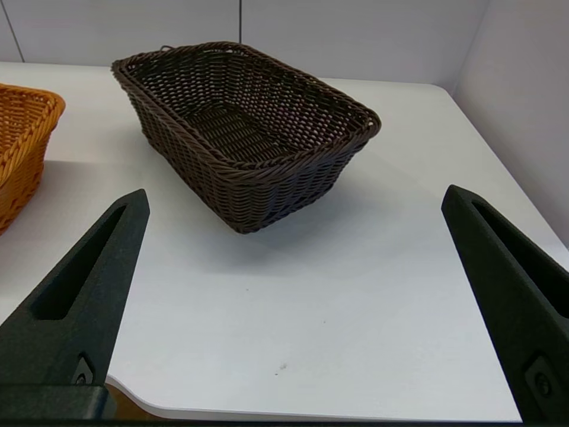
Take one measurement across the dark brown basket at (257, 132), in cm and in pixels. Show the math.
Physical size ≈ 19.0 cm
Edges: (178, 173), (280, 62)
Size in the image = √((280 − 178)² + (173 − 62)²) = 151 px
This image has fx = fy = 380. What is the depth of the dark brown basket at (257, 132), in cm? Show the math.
Depth = focal length × physical size ÷ size in the image = 380 × 19.0 ÷ 151 = 47.8 cm
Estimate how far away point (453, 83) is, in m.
0.706
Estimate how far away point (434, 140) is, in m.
0.556
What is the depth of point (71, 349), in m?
0.073
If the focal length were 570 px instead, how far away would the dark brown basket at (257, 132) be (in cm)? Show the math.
Depth = focal length × physical size ÷ size in the image = 570 × 19.0 ÷ 151 = 71.7 cm
